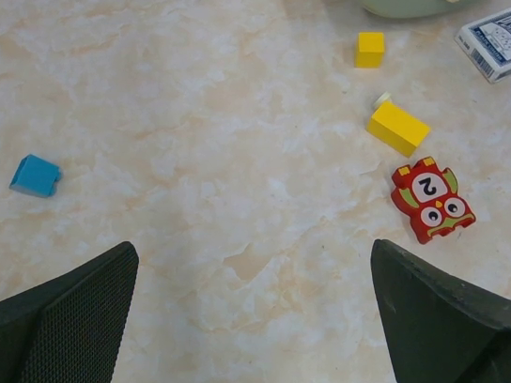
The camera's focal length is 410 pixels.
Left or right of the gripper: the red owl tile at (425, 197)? Right.
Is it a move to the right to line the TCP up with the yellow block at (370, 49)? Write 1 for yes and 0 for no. 1
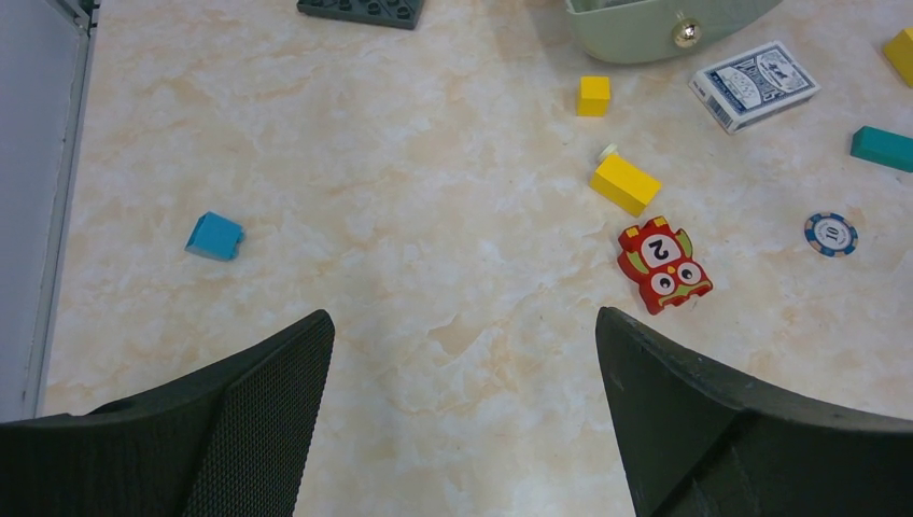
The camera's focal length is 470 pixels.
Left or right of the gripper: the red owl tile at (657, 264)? Right.
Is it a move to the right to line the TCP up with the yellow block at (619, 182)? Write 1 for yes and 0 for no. 1
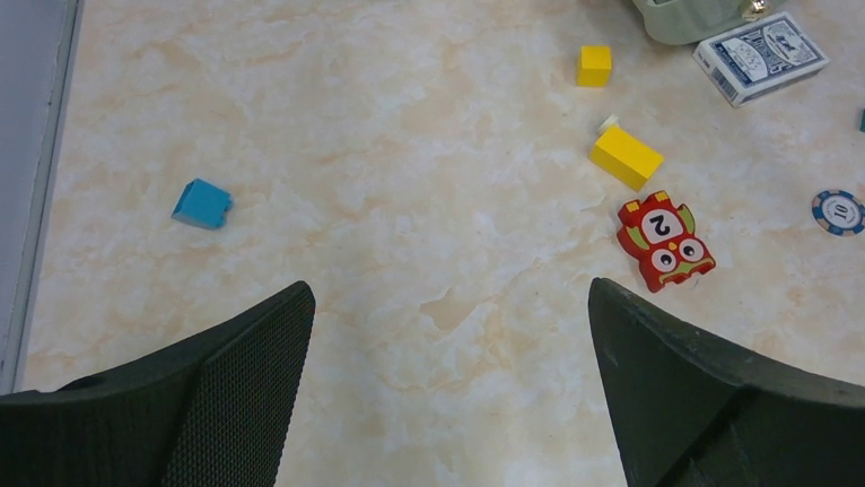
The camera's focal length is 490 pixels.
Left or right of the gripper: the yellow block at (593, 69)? Right.
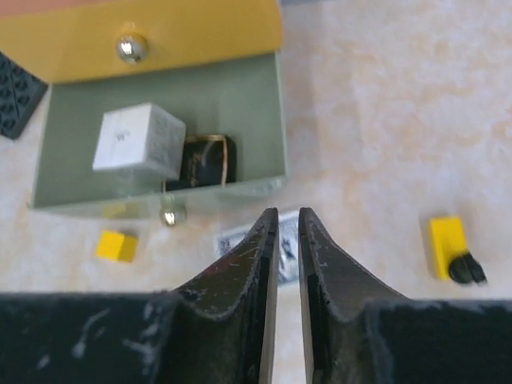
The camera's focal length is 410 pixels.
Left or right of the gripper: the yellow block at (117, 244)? Left.
